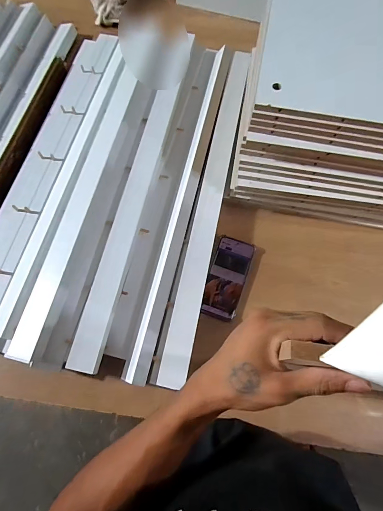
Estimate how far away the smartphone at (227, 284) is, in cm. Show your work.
Edge pixels: (238, 240), (214, 317)
Actual span across the view: about 16.0 cm
Span in pixels = sqrt((238 - 214)^2 + (317 - 240)^2) = 81 px
Focal length: about 290 px
Depth = focal length * actual span / span in pixels = 290 * 16.0 / 81 = 57.3 cm
